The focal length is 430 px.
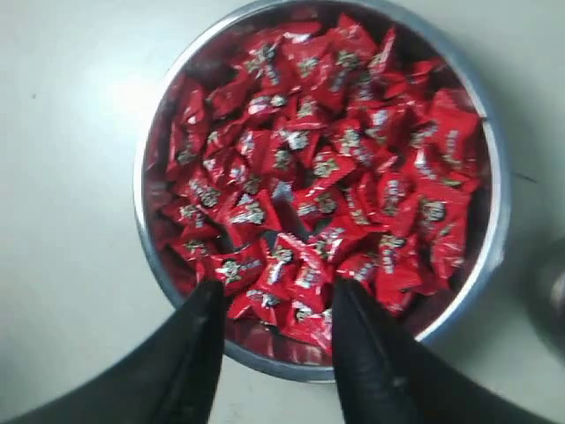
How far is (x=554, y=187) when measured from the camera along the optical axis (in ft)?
0.787

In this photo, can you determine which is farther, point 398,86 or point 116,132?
point 116,132

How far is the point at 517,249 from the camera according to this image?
0.802ft

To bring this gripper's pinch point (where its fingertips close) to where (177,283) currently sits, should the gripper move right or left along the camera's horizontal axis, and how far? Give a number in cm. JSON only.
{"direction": "left", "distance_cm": 6.8}

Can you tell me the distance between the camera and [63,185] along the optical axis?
1.208 feet

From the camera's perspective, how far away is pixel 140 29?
13.88 inches

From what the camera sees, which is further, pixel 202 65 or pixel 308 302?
pixel 202 65

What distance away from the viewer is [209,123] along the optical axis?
0.294 m

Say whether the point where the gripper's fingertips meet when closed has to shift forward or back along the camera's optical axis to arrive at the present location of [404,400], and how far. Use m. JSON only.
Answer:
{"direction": "back", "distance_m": 0.056}

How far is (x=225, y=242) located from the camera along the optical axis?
308 millimetres

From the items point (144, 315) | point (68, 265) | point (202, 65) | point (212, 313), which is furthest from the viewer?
point (68, 265)

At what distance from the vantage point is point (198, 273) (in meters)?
0.292

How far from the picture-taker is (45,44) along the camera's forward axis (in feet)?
1.271

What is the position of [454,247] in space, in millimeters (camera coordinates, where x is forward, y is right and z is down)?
(234, 92, 29)

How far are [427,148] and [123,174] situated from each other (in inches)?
9.11

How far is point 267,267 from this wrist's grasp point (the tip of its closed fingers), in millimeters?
165

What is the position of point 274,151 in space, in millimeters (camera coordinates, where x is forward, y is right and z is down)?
(273, -4, -26)

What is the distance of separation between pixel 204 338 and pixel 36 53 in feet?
1.287

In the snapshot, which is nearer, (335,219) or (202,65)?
(335,219)

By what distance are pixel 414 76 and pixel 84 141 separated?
10.46 inches

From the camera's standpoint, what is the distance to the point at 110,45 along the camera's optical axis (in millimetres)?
362

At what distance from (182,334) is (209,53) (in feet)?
0.797

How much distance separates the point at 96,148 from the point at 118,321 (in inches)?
5.50

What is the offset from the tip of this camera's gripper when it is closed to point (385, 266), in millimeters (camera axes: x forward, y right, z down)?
(127, 60, 10)

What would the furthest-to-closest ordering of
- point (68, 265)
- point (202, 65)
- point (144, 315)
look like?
point (68, 265)
point (144, 315)
point (202, 65)

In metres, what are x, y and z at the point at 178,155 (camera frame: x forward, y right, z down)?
(0.301, -0.071, -0.026)

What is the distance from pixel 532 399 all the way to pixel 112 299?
29.0 cm
